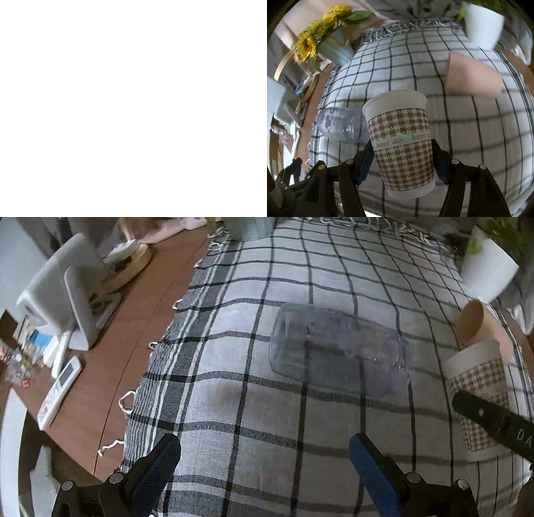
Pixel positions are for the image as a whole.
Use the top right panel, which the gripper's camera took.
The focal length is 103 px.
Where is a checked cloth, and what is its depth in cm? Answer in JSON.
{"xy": [400, 67], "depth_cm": 24.4}
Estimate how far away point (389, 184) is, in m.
0.079
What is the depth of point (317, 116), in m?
0.284
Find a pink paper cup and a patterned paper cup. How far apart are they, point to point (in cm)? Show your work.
Pink paper cup: at (472, 75), depth ≈ 12.1 cm
Patterned paper cup: at (402, 142), depth ≈ 7.9 cm
Difference across the image ≈ 13.4 cm
Depth difference = 12.1 - 7.9 = 4.2 cm
Distance = √(difference across the image² + depth difference²) = √(13.4² + 4.2²) = 14.0 cm
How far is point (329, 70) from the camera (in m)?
0.423
